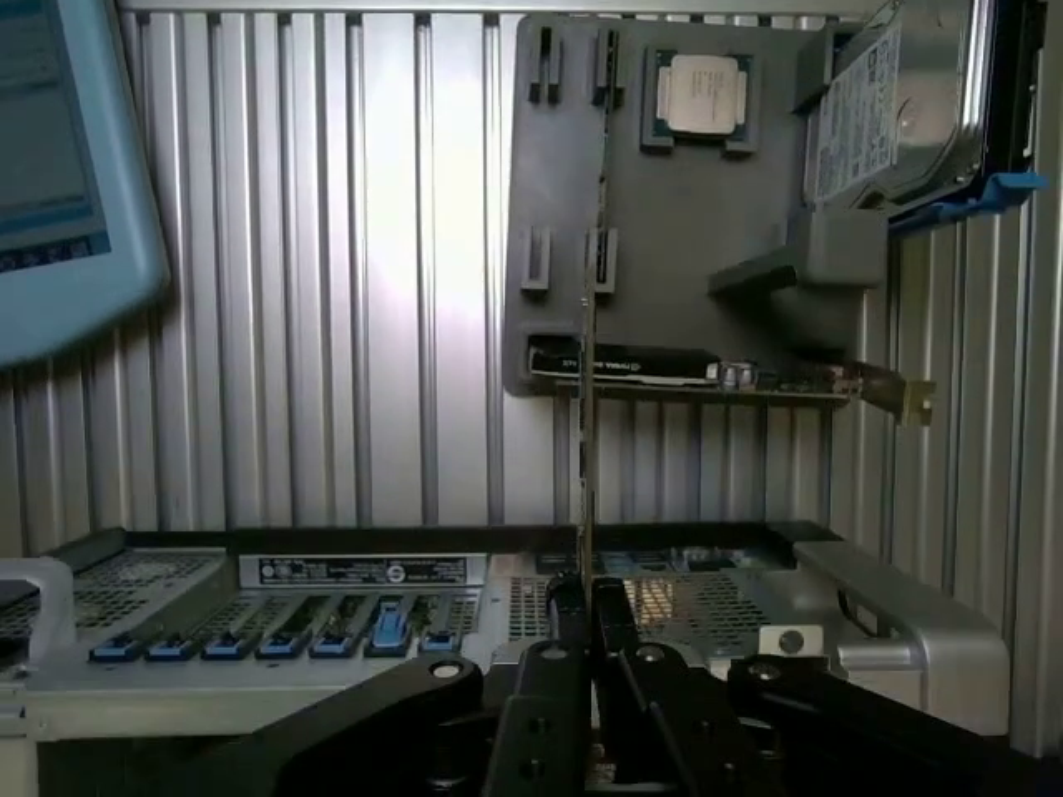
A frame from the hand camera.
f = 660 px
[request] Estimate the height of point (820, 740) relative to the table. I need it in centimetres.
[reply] 29.7 centimeters
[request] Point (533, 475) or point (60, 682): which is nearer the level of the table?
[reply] point (533, 475)
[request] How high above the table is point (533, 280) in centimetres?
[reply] 2.4 centimeters
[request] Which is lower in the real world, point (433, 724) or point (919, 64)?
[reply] point (919, 64)
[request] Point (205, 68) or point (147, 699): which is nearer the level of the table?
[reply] point (205, 68)
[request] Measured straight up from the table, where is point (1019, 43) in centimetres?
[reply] 15.8 centimeters
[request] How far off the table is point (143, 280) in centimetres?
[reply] 3.9 centimeters
